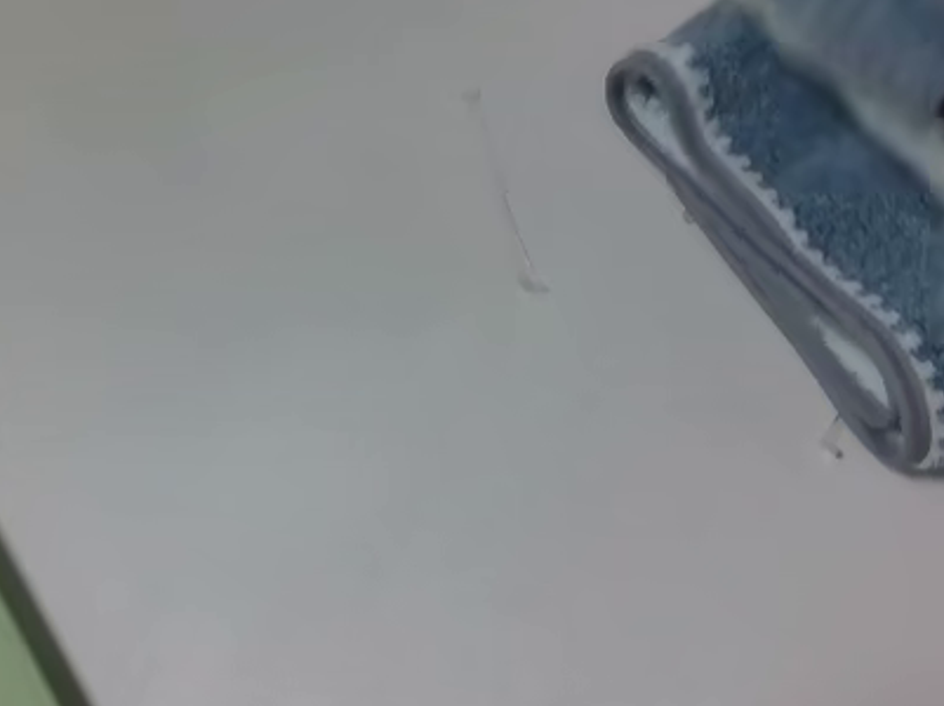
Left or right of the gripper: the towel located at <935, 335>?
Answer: right
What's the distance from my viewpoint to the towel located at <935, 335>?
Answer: 15.2 inches
